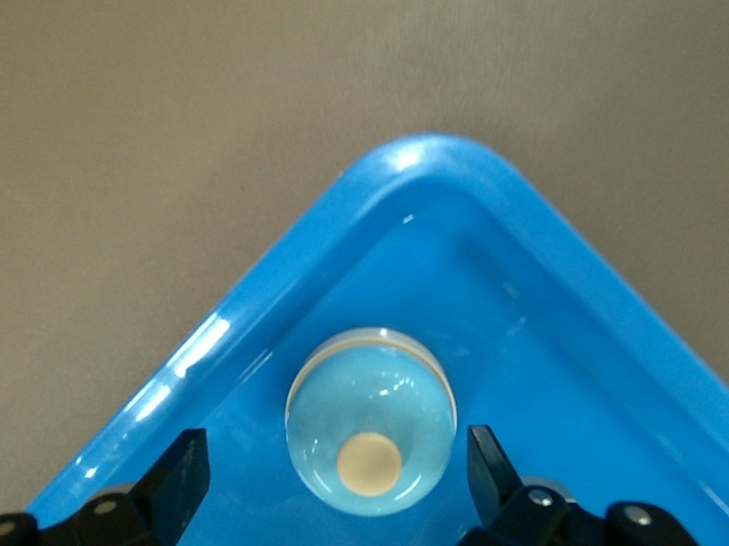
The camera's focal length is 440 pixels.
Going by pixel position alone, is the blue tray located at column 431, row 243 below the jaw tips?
no
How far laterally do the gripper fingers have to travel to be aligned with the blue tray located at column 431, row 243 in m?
right by 0.035m
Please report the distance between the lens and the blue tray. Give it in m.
0.166m
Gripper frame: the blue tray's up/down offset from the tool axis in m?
up by 0.071m
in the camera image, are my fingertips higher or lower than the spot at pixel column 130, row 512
higher
